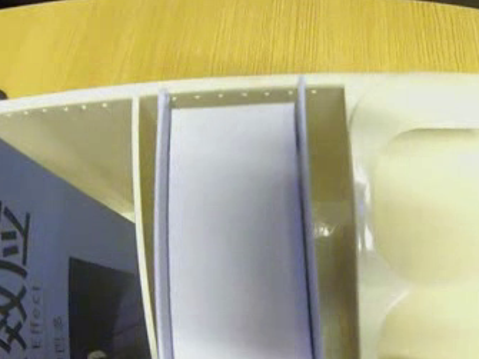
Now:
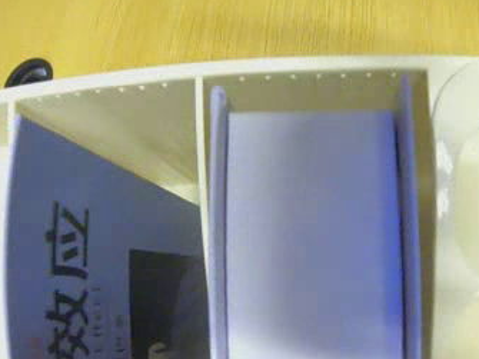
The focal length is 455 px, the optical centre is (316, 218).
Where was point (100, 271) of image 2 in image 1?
[40, 272]
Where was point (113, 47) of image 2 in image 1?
[66, 77]
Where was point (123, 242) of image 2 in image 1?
[64, 250]
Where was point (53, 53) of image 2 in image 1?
[9, 83]
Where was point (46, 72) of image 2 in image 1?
[1, 99]
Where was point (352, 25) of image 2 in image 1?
[293, 55]
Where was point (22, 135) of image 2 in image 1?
out of view
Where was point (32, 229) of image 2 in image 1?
out of view
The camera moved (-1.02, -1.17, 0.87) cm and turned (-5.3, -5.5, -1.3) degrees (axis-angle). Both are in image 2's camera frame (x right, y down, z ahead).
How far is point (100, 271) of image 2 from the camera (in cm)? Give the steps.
Same point in image 1: (40, 272)
Lens distortion: too large to triangulate
Estimated depth ≈ 12.7 cm
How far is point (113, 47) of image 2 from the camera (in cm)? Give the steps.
Same point in image 1: (66, 77)
Lens distortion: too large to triangulate
Estimated depth ≈ 33.9 cm
